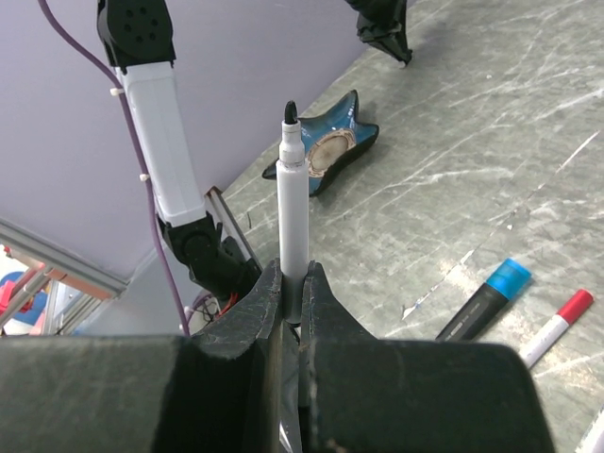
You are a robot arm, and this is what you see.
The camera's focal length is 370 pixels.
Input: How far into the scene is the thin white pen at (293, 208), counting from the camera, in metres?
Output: It's 0.112 metres away.
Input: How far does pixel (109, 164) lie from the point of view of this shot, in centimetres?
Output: Approximately 69.5 centimetres.
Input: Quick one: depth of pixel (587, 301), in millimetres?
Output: Somewhere near 301 millimetres.
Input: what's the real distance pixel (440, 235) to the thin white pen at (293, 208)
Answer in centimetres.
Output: Just about 34.9 centimetres.
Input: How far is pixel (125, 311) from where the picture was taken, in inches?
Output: It's 29.5 inches away.
